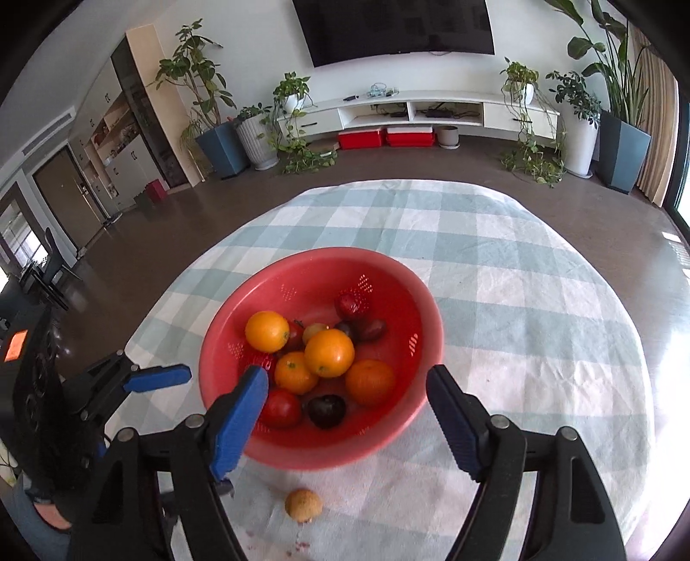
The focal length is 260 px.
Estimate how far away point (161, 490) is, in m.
0.170
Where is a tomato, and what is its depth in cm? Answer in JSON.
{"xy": [281, 411], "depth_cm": 18.5}
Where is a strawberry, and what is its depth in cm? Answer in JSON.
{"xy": [353, 304], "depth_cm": 23.5}
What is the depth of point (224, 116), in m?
1.879
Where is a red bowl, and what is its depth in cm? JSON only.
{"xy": [300, 287], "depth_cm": 26.3}
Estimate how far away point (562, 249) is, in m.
0.253
